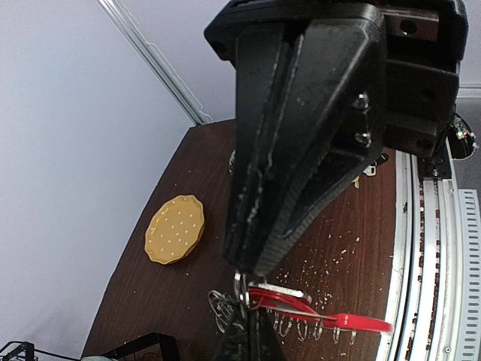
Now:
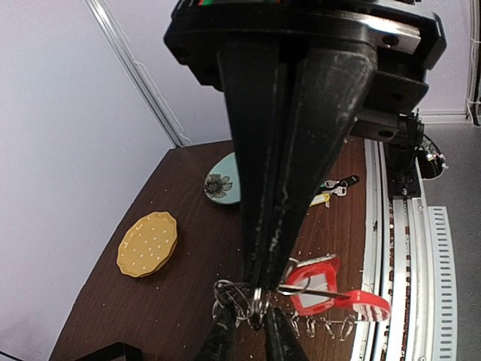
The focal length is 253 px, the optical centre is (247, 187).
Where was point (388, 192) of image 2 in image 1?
[418, 172]
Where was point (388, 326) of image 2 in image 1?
[416, 314]
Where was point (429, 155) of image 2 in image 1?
[459, 133]
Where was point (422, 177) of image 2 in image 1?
[453, 157]
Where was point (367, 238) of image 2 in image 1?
[397, 222]
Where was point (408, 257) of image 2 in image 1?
[438, 242]
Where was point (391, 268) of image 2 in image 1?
[421, 254]
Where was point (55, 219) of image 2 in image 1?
[79, 212]
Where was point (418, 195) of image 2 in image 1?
[449, 177]
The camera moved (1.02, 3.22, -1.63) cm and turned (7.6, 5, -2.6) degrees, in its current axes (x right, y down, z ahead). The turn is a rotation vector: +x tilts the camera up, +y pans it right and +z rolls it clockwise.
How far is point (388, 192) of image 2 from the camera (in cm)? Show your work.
Same point in image 1: (418, 172)
Lens distortion: too large to triangulate
Depth by eye ≈ 45.6 cm
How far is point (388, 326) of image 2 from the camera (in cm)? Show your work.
Same point in image 1: (416, 314)
Lens distortion: too large to triangulate
Depth by eye ≈ 30.0 cm
